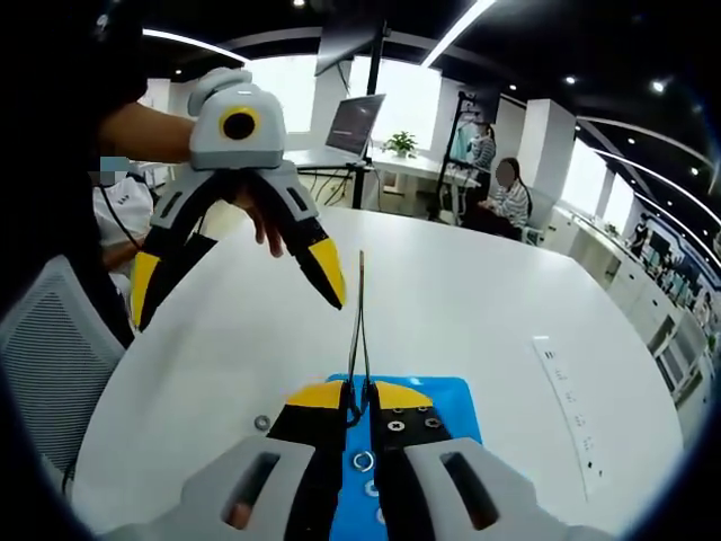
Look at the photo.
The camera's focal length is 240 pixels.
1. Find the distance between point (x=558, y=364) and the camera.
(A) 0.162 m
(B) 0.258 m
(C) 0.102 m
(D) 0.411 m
B
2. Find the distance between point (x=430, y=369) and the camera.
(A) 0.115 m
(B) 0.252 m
B
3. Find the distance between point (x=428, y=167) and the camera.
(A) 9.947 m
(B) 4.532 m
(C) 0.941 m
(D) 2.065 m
D
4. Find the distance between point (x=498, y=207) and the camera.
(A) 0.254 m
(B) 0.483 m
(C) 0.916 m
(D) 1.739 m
D
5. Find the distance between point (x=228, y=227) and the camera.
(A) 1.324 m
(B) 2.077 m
B
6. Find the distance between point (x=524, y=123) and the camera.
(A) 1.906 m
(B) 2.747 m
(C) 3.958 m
B
